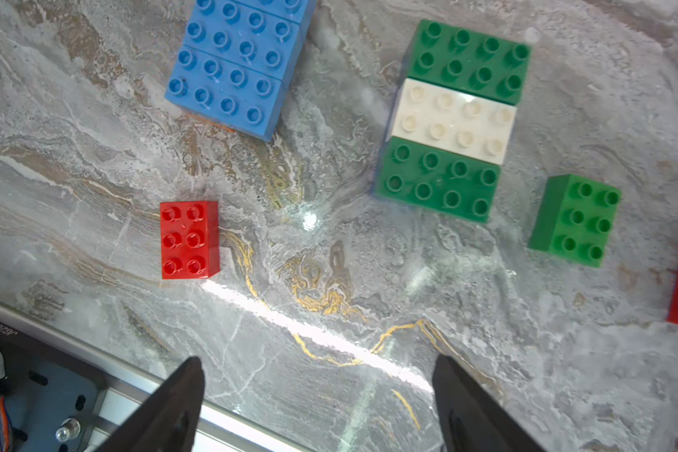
If a scanner moves across this frame right to left, which of the green brick at column 578, row 209 or the red plastic lego brick at column 190, row 259 gets scanned earlier?

the green brick

Which way could the red plastic lego brick at column 190, row 259 slide in the image and risk hitting the green brick at column 578, row 209, left or right?

right

